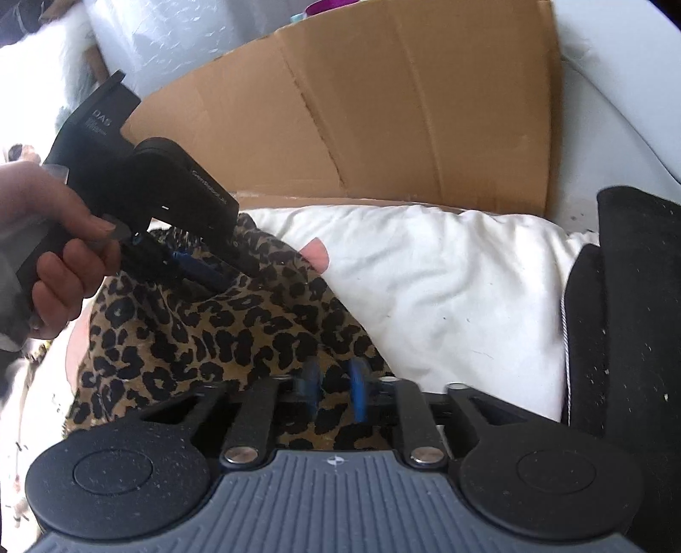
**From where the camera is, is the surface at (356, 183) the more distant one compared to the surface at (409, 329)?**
yep

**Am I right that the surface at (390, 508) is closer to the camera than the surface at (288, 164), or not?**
yep

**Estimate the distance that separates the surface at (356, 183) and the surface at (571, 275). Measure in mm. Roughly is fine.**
226 millimetres

